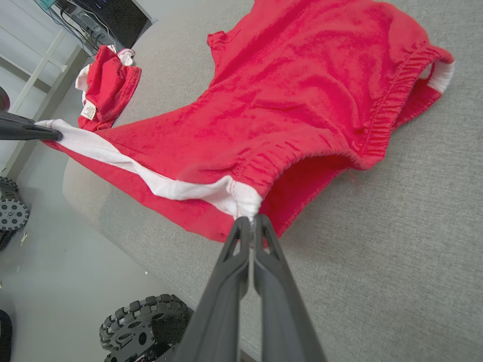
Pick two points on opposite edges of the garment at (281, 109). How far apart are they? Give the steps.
Real size ≈ 25.7 cm
Edges: (130, 195), (423, 29)
Size in pixels = √((423 - 130)² + (195 - 29)²) = 337 px
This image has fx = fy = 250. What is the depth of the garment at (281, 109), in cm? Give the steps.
Distance from the camera = focal length × real size / size in pixels = 250 × 25.7 / 337 = 19.1 cm
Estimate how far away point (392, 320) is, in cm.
14.1
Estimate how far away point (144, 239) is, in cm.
27.7
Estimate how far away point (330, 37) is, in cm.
20.6
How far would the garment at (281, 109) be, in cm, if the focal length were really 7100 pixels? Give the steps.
Distance from the camera = focal length × real size / size in pixels = 7100 × 25.7 / 337 = 541.5 cm
